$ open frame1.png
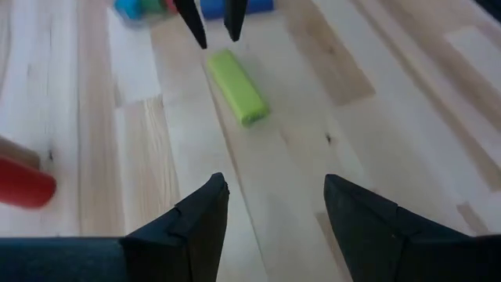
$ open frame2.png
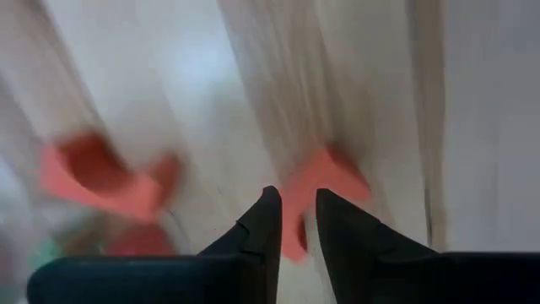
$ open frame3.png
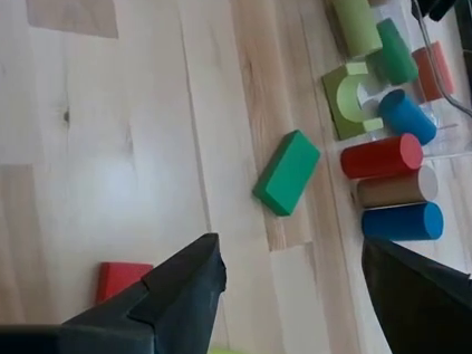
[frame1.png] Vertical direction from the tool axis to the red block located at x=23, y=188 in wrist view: Down
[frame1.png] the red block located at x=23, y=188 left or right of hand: Left
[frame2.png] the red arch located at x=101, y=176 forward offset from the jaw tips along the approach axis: 1.8 inches
